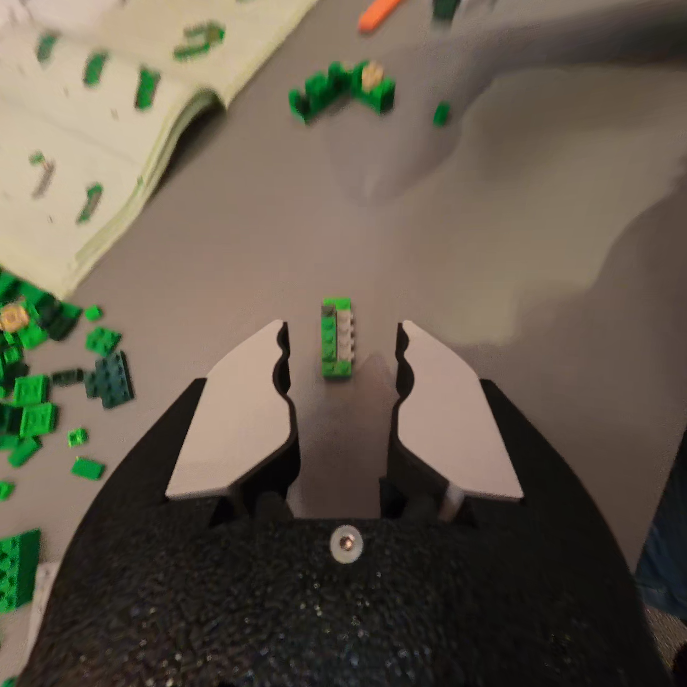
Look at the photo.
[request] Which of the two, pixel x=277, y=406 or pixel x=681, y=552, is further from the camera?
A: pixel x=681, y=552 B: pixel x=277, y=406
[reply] A
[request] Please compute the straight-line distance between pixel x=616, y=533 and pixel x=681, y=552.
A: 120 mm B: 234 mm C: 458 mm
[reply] A
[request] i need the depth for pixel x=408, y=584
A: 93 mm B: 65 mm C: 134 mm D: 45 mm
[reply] D
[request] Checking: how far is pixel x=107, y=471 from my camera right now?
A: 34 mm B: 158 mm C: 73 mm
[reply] B
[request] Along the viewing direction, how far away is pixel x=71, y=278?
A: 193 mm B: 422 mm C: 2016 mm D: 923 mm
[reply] A
